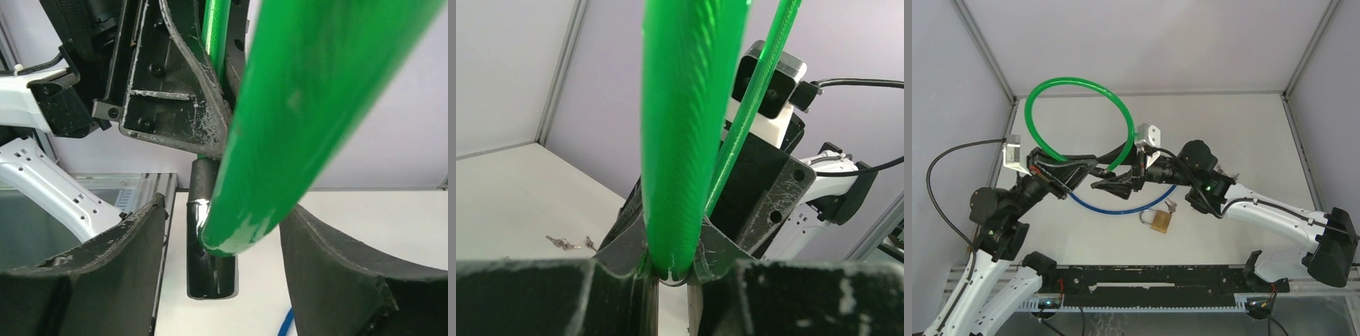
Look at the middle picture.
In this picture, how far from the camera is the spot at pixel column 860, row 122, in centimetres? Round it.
Approx. 75 cm
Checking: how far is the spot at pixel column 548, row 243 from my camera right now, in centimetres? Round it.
Approx. 65 cm
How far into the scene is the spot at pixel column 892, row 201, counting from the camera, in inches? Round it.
Approx. 31 in
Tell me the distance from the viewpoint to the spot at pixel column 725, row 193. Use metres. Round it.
Approx. 0.22 m
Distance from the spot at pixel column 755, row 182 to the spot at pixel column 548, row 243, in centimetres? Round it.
Approx. 58 cm
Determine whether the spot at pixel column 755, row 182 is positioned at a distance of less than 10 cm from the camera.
No
